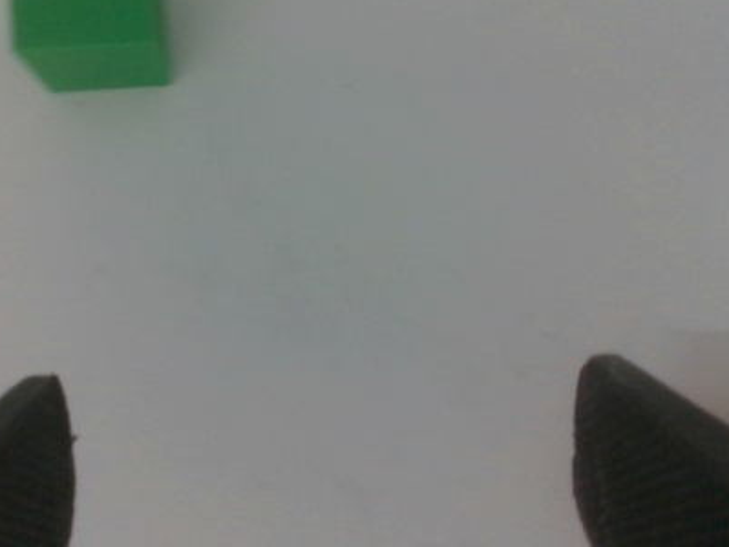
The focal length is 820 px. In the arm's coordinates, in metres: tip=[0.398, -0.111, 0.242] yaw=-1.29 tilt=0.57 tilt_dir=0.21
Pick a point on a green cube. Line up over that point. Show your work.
Green cube: pixel (88, 2)
Spot straight below the gripper: (305, 395)
Error right in the picture: about -0.074 m
Error up in the picture: about 0.147 m
Picture right, in the arm's axes = (cos(yaw), sin(yaw)) = (cos(-1.29), sin(-1.29)) = (0.277, -0.961)
Picture up, in the arm's axes = (-sin(yaw), cos(yaw)) = (0.961, 0.277)
Move = error right * picture right + error up * picture up = -0.074 * (0.277, -0.961) + 0.147 * (0.961, 0.277) = (0.121, 0.112) m
Target = tip + move = (0.398, -0.111) + (0.121, 0.112) = (0.519, 0.001) m
Distance to move = sqrt(0.121^2 + 0.112^2) = 0.165 m
Lined up before the move (within 0.02 m)? 0.165 >= 0.02, so no
